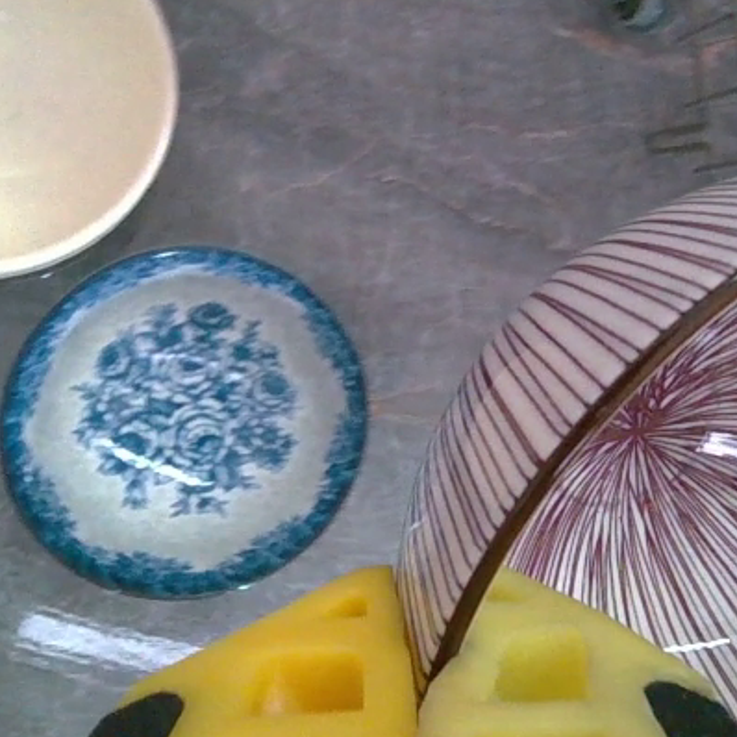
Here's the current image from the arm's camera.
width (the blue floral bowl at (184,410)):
11 centimetres
